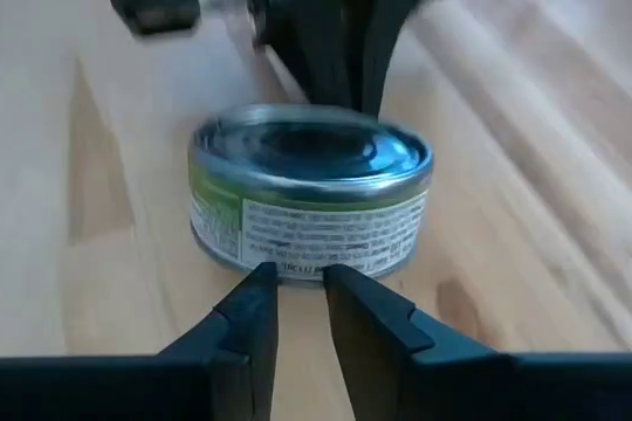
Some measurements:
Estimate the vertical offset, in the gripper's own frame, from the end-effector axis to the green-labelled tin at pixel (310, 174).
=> up 2.7 centimetres
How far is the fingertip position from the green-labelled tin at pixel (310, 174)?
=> roughly 2.9 centimetres
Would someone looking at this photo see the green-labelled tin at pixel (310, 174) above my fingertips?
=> yes
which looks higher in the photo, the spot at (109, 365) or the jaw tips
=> the jaw tips
